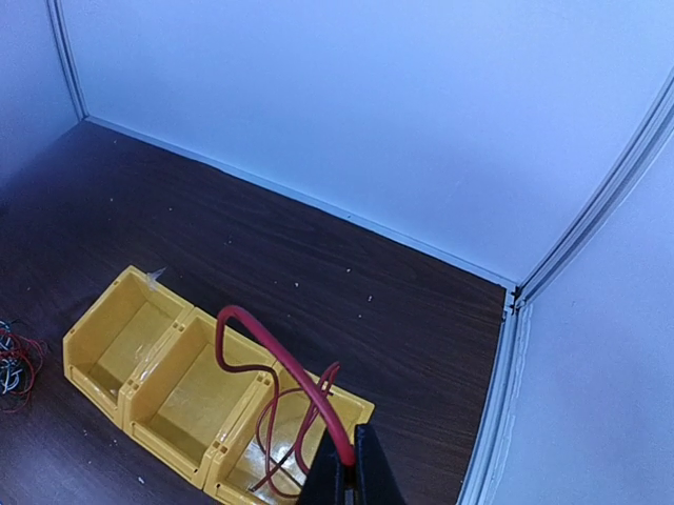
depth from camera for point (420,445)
40.7 centimeters

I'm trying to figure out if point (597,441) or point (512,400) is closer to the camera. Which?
Point (597,441)

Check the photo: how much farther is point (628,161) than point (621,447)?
13.8 centimeters

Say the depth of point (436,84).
43.1 centimeters

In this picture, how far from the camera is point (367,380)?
45.7 centimeters

